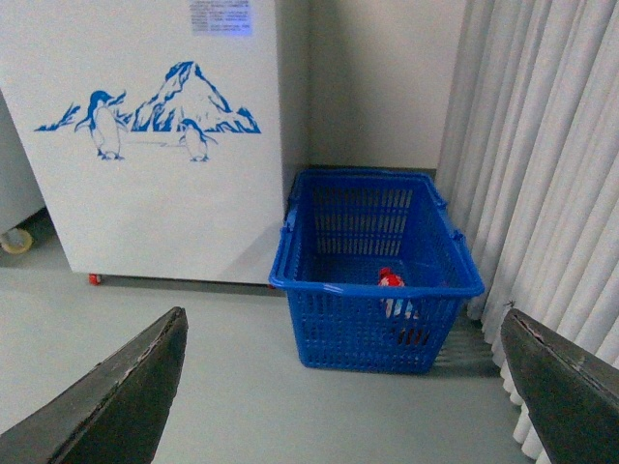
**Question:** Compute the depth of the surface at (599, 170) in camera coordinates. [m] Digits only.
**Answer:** 0.453

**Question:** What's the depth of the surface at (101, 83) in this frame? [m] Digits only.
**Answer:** 0.640

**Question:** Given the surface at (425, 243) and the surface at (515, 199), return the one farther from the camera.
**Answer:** surface at (425, 243)

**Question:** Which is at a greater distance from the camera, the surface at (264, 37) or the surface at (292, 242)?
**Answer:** surface at (292, 242)

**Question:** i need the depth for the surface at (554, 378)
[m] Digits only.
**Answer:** 0.081

